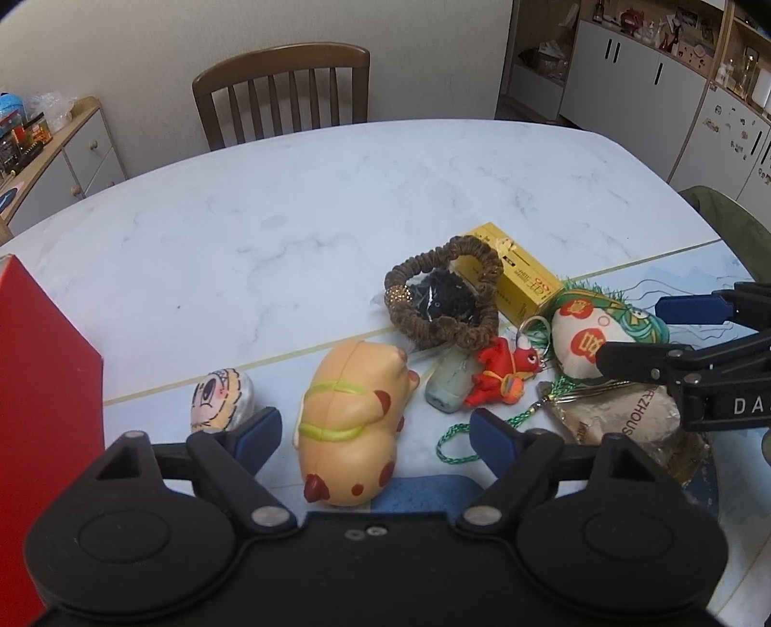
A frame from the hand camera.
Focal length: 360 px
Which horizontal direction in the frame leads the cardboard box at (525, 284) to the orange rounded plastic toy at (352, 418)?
left
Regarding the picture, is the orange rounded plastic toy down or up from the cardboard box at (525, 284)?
down
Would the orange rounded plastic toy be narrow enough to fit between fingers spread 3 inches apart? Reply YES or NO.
YES
